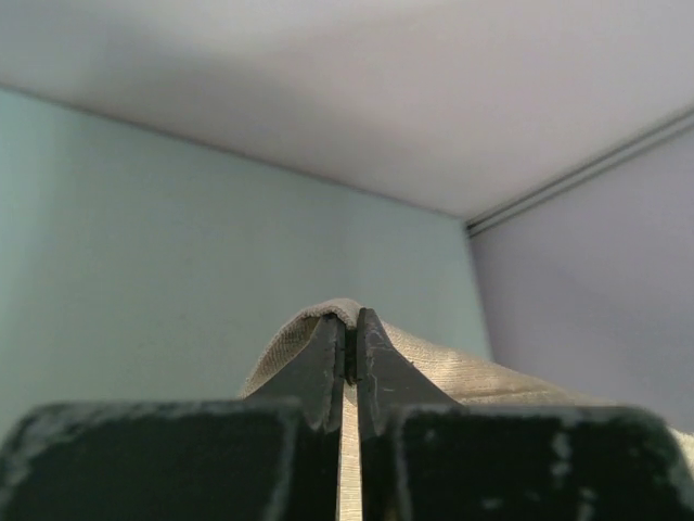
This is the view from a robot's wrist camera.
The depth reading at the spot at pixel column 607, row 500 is 29 mm.
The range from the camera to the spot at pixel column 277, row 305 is 641 mm.
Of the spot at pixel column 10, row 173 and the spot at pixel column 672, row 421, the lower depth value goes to the spot at pixel column 10, row 173.
